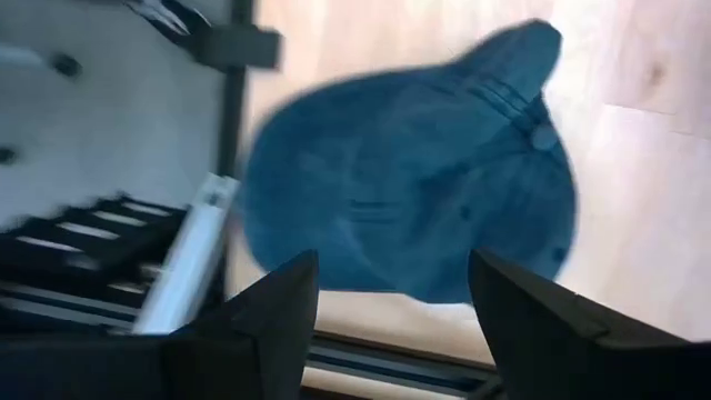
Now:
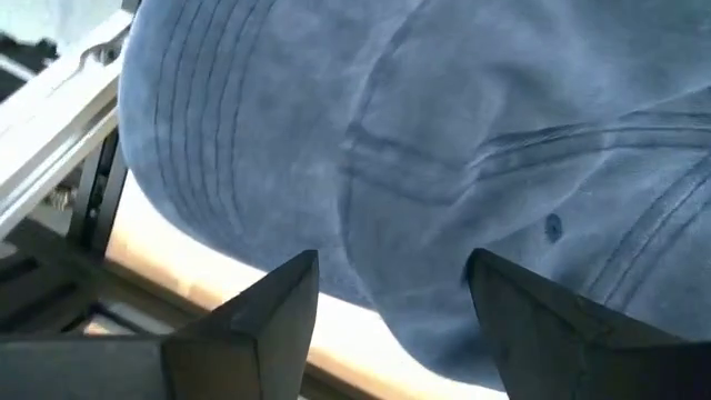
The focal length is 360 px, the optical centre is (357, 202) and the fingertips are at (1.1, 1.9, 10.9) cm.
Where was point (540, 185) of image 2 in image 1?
[449, 195]
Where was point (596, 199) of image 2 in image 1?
[485, 191]
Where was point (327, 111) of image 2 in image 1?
[336, 195]
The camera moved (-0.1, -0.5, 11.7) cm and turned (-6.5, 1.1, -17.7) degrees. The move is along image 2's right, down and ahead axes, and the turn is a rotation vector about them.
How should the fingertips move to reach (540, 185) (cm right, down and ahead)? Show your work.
In image 1: (449, 195)
Lens distortion: small
Corrected for the turn = (449, 195) rotated by (6.5, -1.1, 17.7) degrees = (446, 182)
Shift in x = 446 − 540 = -94 px
Pixels from centre = 446 − 357 = 89 px
Depth = (focal length × move right − pixels from centre × move ahead) / shift = (360 × (-0.1) − 89 × 11.7) / (-94) = (-36 − 1041.3) / (-94) = -1077.3 / (-94) = 11.5 cm
Right of the camera = (x − centre x) × depth / focal length = (540 − 357) × 11.5 / 360 = 5.8 cm
Down from the camera = (y − centre y) × depth / focal length = (185 − 202) × 11.5 / 360 = -0.5 cm
From the fingertips = (right, down, depth) − fingertips = (5.8, -0.5, 11.5) − (1.1, 1.9, 10.9) = (4.7, -2.4, 0.6) cm
Would closing now pinch that exact spot? no
